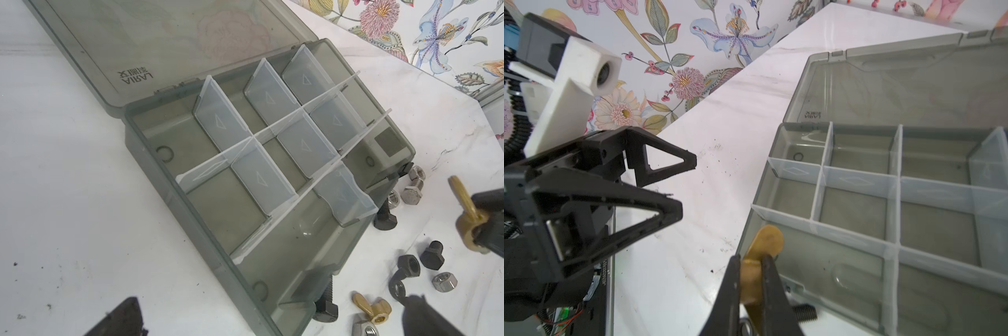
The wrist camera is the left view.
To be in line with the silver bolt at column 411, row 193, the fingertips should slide 19.8cm right.
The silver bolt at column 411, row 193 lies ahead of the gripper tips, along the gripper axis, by 25.3cm.
